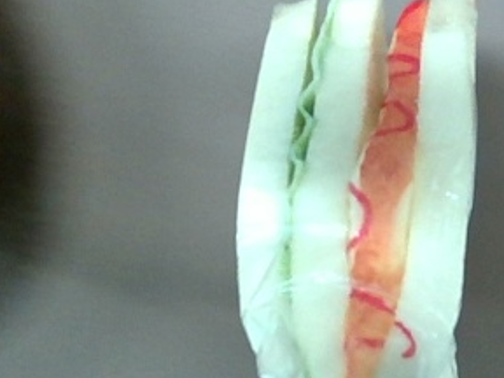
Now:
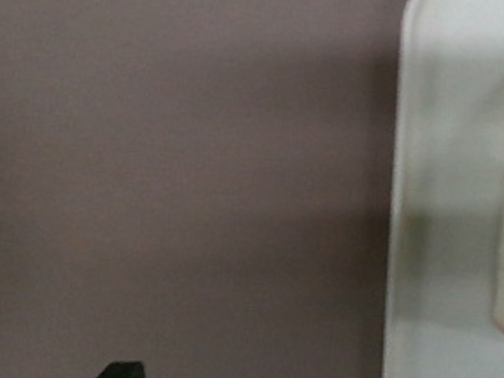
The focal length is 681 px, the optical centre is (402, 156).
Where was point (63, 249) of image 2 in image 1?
[210, 271]
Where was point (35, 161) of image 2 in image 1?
[209, 175]
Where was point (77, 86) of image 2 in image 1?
hidden
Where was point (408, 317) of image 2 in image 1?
out of view
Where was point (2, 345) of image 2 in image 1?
[117, 351]
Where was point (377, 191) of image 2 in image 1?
out of view
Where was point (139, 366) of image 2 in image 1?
on the gripper
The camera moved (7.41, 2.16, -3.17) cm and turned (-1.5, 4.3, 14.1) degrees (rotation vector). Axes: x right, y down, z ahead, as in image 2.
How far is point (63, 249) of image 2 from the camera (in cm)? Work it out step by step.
Match in image 1: (210, 271)
Lens distortion: small
With the camera's turn undone = (210, 271) rotated by (1.5, -4.3, -14.1) degrees = (188, 306)
Parallax in x = 188 − 63 = 125 px
Pixels from centre = 188 − 402 = -214 px
Depth = (focal length × move right − pixels from centre × move ahead) / parallax = (681 × 7.41 − (-214) × (-3.17)) / 125 = (5046.21 − 678.38) / 125 = 4367.83 / 125 = 34.9 cm
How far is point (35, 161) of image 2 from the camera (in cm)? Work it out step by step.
Match in image 1: (209, 175)
Lens distortion: small
With the camera's turn undone = (209, 175) rotated by (1.5, -4.3, -14.1) degrees = (162, 211)
Parallax in x = 162 − 35 = 127 px
Pixels from centre = 162 − 402 = -240 px
Depth = (focal length × move right − pixels from centre × move ahead) / parallax = (681 × 7.41 − (-240) × (-3.17)) / 127 = (5046.21 − 760.8) / 127 = 4285.41 / 127 = 33.7 cm
